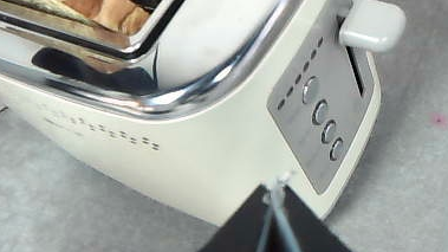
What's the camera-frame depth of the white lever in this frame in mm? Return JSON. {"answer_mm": 257}
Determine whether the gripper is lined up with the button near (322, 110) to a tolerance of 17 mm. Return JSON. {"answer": false}
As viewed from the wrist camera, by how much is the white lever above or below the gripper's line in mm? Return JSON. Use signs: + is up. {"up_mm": 9}
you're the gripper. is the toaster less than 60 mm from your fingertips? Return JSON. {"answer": false}
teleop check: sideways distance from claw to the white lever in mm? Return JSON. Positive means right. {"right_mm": 45}
